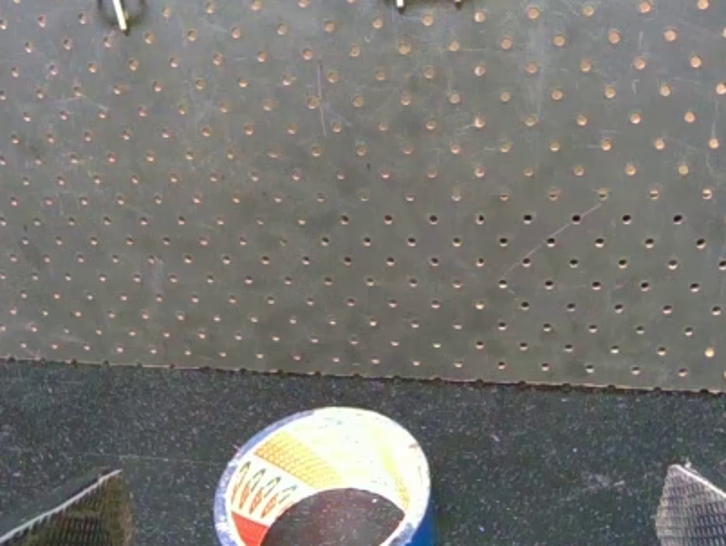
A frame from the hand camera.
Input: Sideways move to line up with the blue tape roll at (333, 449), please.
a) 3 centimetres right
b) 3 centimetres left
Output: b
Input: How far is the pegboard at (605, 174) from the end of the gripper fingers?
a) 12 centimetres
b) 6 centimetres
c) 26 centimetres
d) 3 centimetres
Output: c
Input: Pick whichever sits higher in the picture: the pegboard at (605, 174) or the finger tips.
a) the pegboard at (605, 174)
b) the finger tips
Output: a
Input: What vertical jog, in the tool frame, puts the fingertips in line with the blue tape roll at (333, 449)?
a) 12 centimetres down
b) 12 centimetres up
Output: a
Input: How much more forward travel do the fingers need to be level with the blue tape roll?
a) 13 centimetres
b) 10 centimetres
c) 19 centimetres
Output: a
